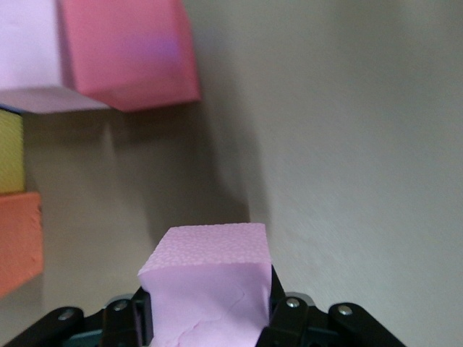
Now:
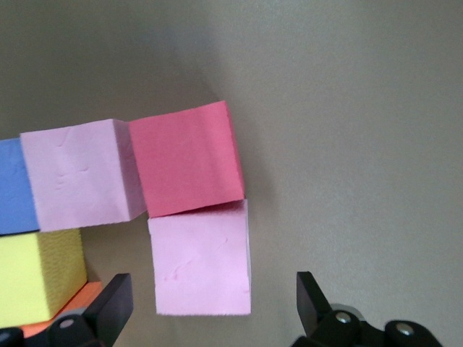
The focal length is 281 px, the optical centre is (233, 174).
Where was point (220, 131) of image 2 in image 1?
out of view
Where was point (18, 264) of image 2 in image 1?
out of view
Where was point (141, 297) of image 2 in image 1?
[82, 214]
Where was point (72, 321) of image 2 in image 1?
on the gripper
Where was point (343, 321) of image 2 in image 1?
on the gripper
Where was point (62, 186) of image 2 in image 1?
out of view
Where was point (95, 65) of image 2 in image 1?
out of view
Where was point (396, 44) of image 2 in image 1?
out of view
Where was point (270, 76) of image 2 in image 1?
out of view
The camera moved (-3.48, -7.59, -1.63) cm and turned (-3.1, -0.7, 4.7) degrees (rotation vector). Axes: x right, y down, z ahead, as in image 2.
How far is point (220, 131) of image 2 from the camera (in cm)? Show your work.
Same point in image 1: out of view, so can't triangulate
Depth: about 15.8 cm
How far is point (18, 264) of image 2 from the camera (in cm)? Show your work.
Same point in image 1: out of view, so can't triangulate
Depth: about 17.5 cm
